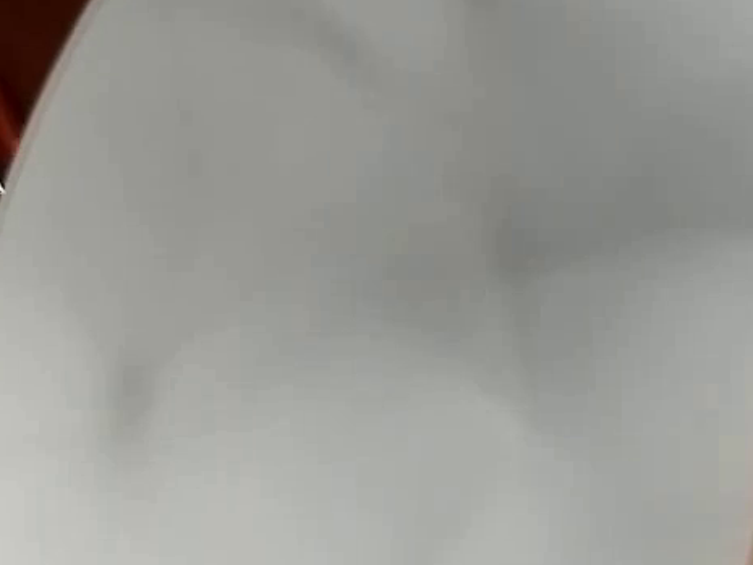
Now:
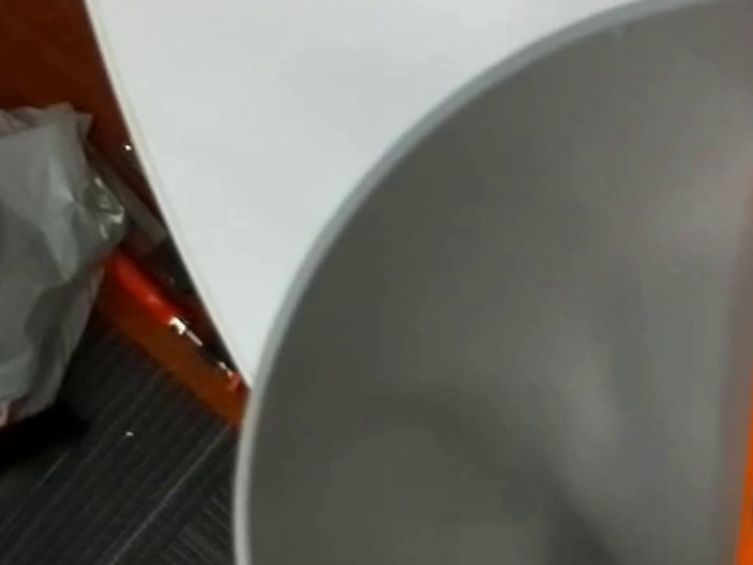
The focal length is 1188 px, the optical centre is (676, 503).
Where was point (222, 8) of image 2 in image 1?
out of view
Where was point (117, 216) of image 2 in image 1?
out of view
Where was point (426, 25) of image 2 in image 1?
out of view
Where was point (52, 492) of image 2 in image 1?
out of view
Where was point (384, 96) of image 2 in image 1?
out of view
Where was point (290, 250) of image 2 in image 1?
out of view
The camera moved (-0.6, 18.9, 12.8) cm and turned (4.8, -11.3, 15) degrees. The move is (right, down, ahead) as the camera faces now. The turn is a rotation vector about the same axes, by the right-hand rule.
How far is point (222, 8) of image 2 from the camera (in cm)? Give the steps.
In image 1: out of view, so can't triangulate
Depth ≈ 21.6 cm
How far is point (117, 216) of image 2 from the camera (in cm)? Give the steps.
In image 1: out of view, so can't triangulate
Depth ≈ 93.0 cm
